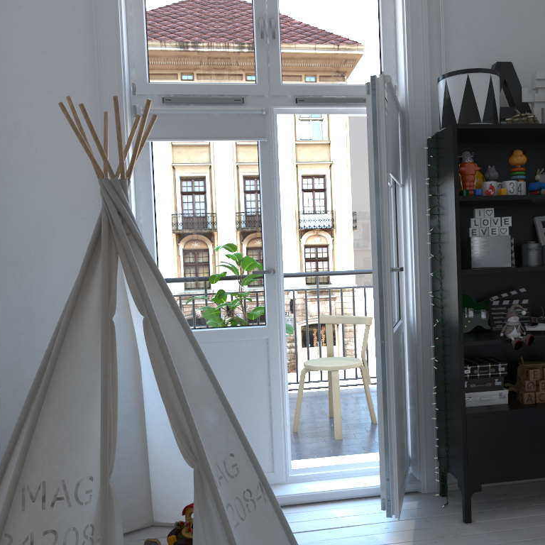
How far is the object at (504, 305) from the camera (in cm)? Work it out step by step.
Endpoints: (489, 315), (529, 305)
True size ≈ 19.4 cm
Size in pixels = √((529 − 489)² + (315 − 305)²) = 41 px
Focal length ≈ 630 px
Depth = focal length × true size / size in pixels = 630 × 19.4 / 41 = 298.1 cm
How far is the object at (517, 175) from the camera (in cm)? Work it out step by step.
Endpoints: (519, 149), (518, 194)
True size ≈ 20.0 cm
Size in pixels = √((519 − 518)² + (194 − 149)²) = 45 px
Depth = focal length × true size / size in pixels = 630 × 20.0 / 45 = 280.0 cm
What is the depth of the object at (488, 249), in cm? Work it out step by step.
Endpoints: (471, 251), (510, 251)
True size ≈ 17.4 cm
Size in pixels = 510 − 471 = 39 px
Depth = focal length × true size / size in pixels = 630 × 17.4 / 39 = 281.1 cm
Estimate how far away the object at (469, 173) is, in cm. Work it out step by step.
Endpoints: (465, 151), (474, 194)
True size ≈ 19.2 cm
Size in pixels = √((474 − 465)² + (194 − 151)²) = 44 px
Depth = focal length × true size / size in pixels = 630 × 19.2 / 44 = 274.9 cm
